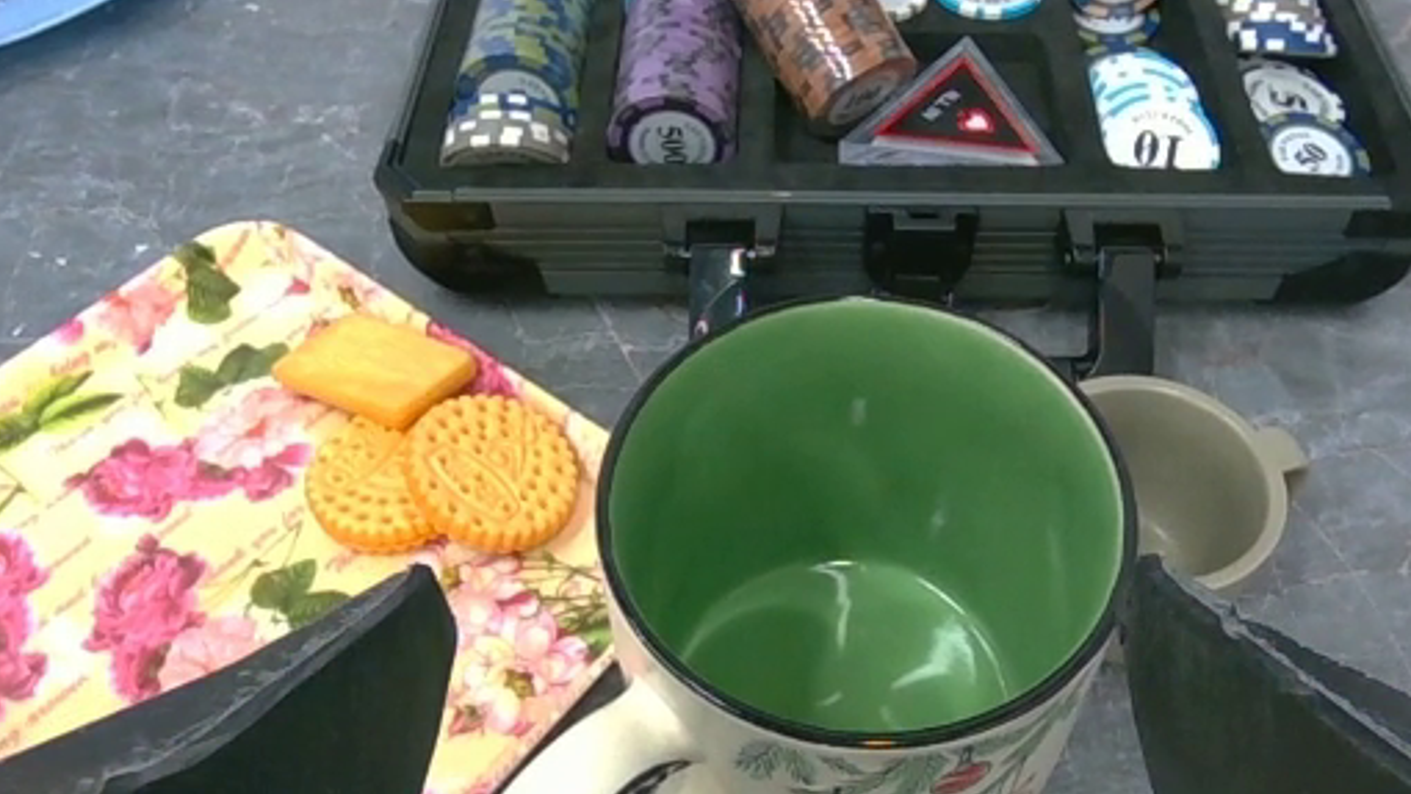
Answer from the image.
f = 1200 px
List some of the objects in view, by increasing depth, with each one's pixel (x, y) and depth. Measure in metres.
1. poker chip: [491, 128], 0.356 m
2. poker chip: [1152, 114], 0.387 m
3. poker chip: [1298, 142], 0.391 m
4. poker chip: [1274, 89], 0.410 m

